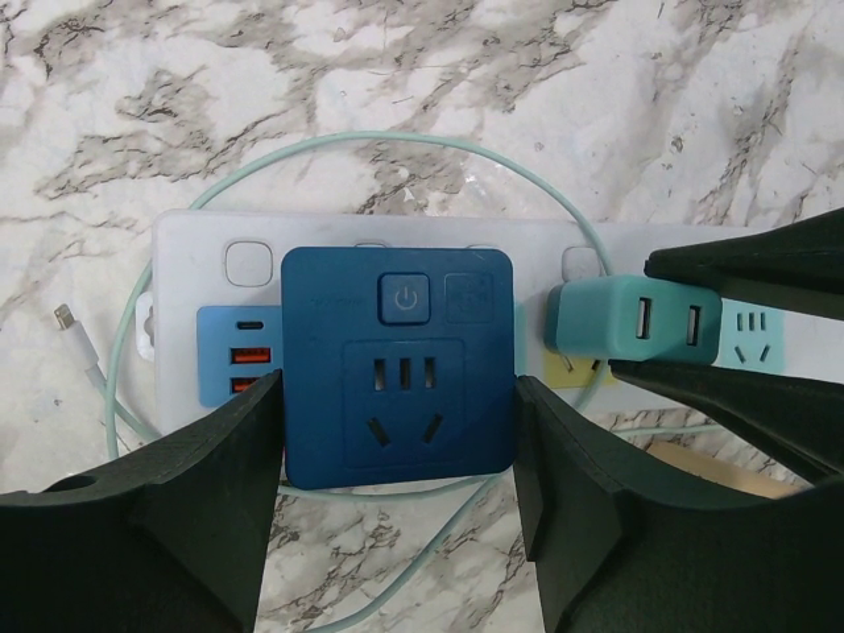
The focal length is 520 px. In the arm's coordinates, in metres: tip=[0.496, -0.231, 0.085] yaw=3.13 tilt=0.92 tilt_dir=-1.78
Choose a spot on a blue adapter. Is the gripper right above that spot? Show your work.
Blue adapter: pixel (397, 383)
Spot straight below the gripper: (403, 388)
Offset right in the image ≈ -0.006 m
Offset up in the image ≈ 0.004 m
Image right, in the arm's axes = (cos(yaw), sin(yaw)) = (cos(3.13), sin(3.13)) = (-1.000, 0.012)
Image up, in the arm's axes = (-sin(yaw), cos(yaw)) = (-0.012, -1.000)
Move = offset right × image right + offset up × image up = -0.006 × (-1.000, 0.012) + 0.004 × (-0.012, -1.000) = (0.006, -0.004) m
Target = tip + move = (0.496, -0.231) + (0.006, -0.004) = (0.502, -0.235) m
Distance to move = √(0.006² + (-0.004)²) = 0.007 m
Lined up (within 0.02 m)? 0.007 < 0.02, so yes
